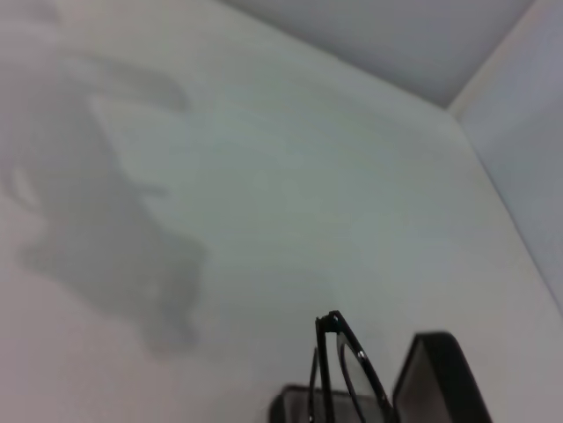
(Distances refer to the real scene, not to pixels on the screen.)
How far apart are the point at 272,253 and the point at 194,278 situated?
67mm

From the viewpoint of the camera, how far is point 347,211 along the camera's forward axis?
1.500 ft

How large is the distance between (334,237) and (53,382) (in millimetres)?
236

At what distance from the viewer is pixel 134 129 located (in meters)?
0.385

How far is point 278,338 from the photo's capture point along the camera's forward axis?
0.322 metres

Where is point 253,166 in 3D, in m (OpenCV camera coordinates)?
(-0.027, -0.037, 0.431)

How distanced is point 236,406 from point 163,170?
6.64 inches

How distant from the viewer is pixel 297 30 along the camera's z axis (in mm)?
673

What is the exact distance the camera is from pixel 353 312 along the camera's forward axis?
0.371 m

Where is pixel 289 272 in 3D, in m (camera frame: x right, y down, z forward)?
(0.002, 0.041, 0.366)

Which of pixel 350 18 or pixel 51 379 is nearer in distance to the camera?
pixel 51 379

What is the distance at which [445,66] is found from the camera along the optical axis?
2.411 ft

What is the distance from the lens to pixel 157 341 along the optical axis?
0.285m

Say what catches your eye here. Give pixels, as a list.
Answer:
- black glasses [324, 370]

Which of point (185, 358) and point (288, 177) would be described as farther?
point (288, 177)

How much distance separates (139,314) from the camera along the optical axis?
289mm

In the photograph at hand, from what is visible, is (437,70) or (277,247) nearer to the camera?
(277,247)

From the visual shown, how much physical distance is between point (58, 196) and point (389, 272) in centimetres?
25.0
